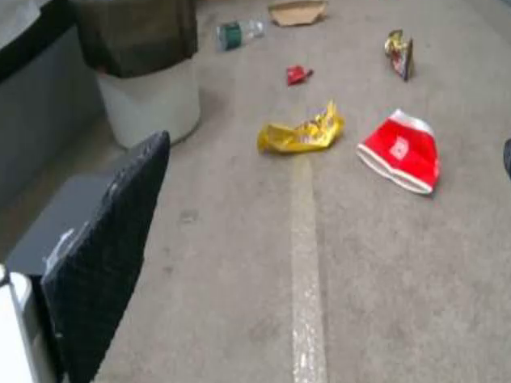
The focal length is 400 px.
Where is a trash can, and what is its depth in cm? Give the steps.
Position in the image: (135, 14)
Edges: (92, 69), (196, 39)
Span in the image = sqrt((196 - 92)**2 + (69 - 39)**2) = 108 px
True span ~ 20.4 cm
Depth = focal length * true span / span in the image = 400 * 20.4 / 108 = 75.6 cm
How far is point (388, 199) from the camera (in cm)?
66.2
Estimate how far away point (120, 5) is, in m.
0.70
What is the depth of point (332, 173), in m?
0.73
